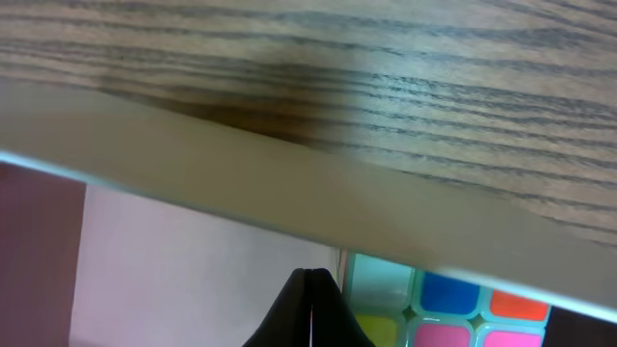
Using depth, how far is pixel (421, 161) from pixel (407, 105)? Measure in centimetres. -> approximately 2.5 cm
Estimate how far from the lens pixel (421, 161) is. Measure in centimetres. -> approximately 13.6 cm
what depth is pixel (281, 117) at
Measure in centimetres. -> approximately 13.7 cm
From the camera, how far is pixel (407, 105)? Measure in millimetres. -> approximately 132 mm
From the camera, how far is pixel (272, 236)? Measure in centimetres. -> approximately 14.8 cm
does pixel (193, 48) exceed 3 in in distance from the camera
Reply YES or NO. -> YES
